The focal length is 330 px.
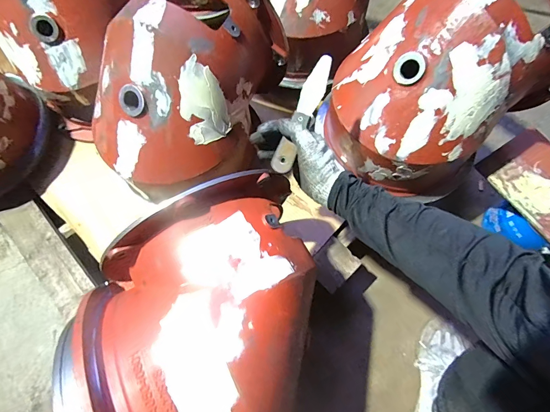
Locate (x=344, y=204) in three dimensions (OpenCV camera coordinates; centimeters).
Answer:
(9.3, -0.3, 43.6)

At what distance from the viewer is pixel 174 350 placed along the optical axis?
367 millimetres

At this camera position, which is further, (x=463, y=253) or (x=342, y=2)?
(x=342, y=2)

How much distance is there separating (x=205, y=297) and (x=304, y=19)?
0.59 m

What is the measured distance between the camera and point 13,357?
759 mm

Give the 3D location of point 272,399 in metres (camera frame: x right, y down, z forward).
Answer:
(-0.003, 0.228, 0.385)

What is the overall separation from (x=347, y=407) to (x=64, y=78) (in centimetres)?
91.8

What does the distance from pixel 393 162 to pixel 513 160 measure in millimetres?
313

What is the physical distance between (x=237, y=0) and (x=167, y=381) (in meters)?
0.56

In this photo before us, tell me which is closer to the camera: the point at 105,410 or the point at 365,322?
the point at 105,410

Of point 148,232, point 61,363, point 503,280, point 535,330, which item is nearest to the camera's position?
point 535,330

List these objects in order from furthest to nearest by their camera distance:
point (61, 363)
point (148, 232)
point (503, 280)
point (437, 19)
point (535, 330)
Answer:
point (437, 19) → point (148, 232) → point (61, 363) → point (503, 280) → point (535, 330)

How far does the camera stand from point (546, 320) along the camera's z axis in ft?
0.86

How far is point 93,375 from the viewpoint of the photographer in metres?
0.34

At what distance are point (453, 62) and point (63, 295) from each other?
2.852 feet

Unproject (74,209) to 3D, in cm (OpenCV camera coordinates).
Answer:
(-47.2, 0.8, 77.1)

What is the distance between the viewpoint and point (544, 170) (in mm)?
677

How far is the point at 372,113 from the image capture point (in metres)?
0.57

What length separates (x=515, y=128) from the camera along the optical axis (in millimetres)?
884

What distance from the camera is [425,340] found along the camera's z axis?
0.70m

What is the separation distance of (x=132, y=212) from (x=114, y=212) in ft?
0.22

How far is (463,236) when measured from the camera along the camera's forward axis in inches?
13.81

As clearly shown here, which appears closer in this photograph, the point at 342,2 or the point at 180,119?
the point at 180,119
